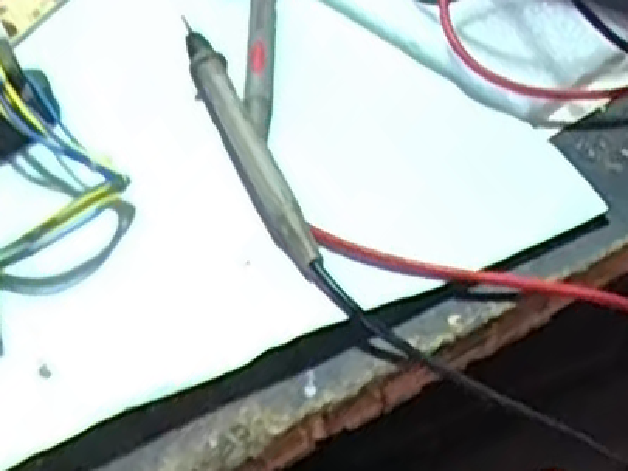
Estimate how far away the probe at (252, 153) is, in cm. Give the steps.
Edge pixels: (187, 27), (312, 279)
Real size ≈ 9.4 cm
Size in pixels = √((312 − 187)² + (279 − 27)²) = 281 px
Focal length ≈ 1020 px
Distance from the camera = focal length × real size ÷ size in pixels = 1020 × 9.4 ÷ 281 = 34.1 cm
